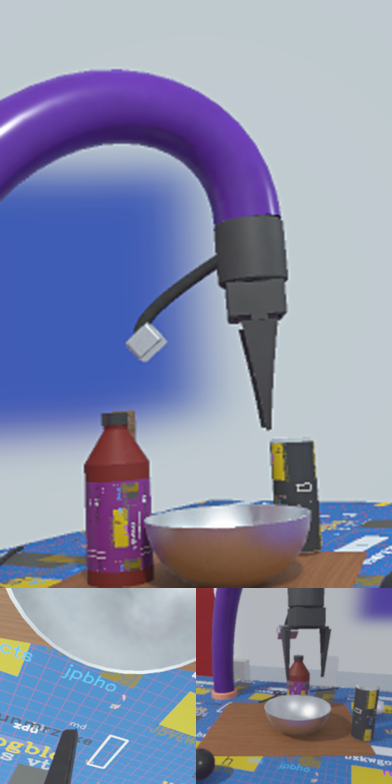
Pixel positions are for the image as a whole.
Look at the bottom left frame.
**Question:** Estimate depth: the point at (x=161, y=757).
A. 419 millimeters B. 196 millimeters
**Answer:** A

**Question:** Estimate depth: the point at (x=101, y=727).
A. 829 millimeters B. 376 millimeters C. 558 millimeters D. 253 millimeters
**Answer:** B

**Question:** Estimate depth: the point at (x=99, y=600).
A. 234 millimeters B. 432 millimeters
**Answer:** A

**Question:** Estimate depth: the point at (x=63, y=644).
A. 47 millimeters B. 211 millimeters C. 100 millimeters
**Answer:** B

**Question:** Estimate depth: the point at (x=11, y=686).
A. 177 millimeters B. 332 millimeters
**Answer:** B

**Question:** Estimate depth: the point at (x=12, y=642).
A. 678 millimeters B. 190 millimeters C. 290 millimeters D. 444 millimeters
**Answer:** C

